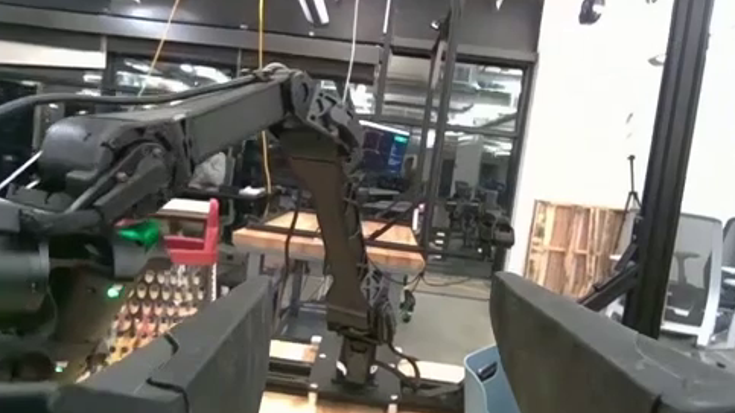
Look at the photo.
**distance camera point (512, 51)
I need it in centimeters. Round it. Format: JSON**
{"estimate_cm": 485}

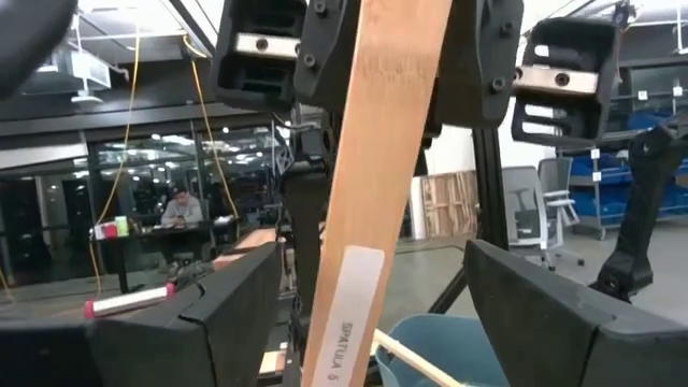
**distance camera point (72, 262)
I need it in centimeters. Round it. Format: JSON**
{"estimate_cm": 438}

